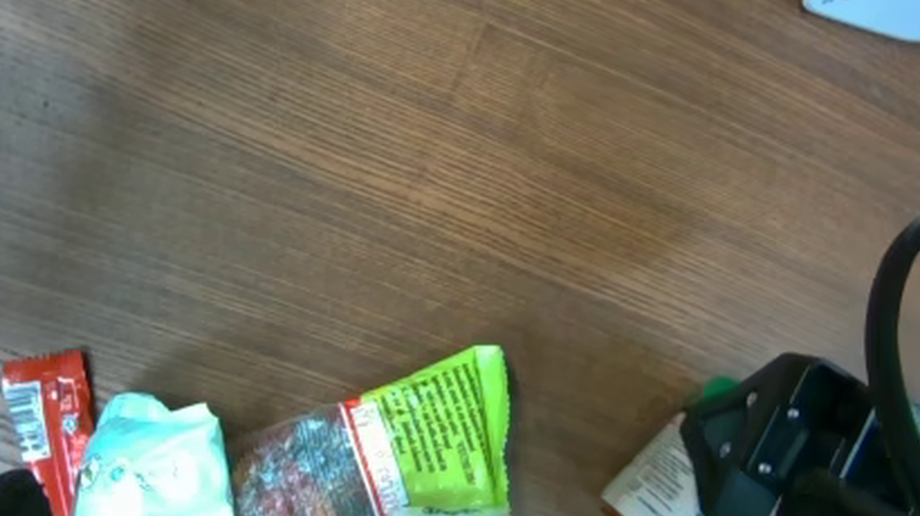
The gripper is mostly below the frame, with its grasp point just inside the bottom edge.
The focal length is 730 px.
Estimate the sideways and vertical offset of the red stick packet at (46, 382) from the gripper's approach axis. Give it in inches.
Move the gripper 6.3 inches left and 4.5 inches down.
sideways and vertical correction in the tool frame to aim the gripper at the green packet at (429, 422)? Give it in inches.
In the end effector's frame, pointing the fingers straight at the green packet at (429, 422) calls for a shift of 0.2 inches right and 5.2 inches down.
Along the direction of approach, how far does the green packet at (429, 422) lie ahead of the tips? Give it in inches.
Around 7.1 inches forward.
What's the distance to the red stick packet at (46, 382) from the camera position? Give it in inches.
I'd say 12.2 inches.
